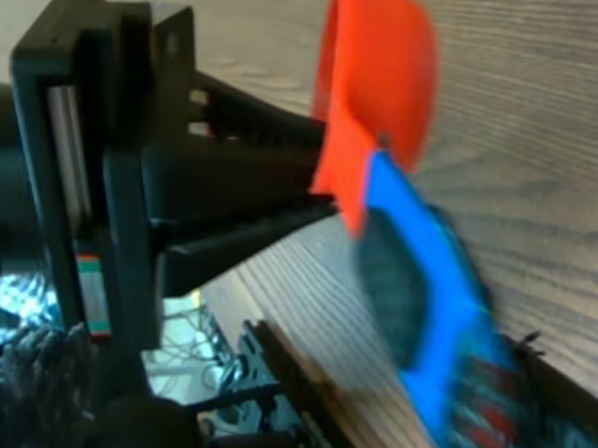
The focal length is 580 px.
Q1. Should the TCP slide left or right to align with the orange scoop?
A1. right

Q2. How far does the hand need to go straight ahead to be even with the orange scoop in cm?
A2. 7.4

